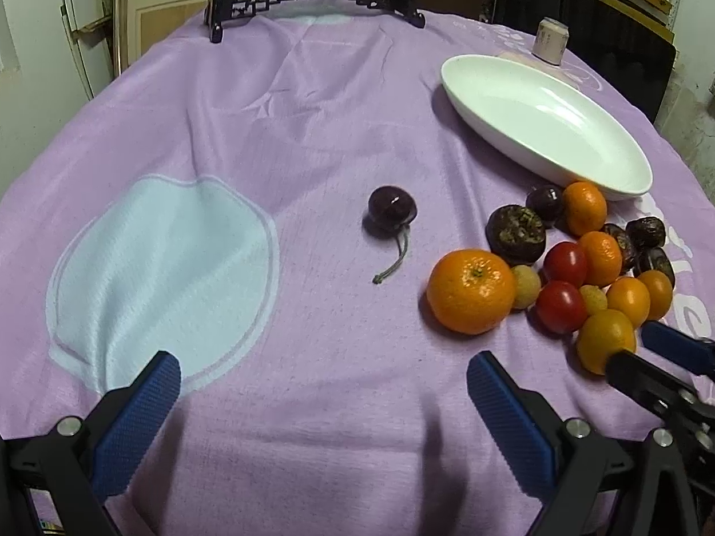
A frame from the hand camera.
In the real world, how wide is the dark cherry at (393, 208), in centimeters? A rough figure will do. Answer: 3
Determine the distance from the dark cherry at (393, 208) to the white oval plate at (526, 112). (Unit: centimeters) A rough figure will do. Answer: 26
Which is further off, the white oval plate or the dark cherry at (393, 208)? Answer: white oval plate
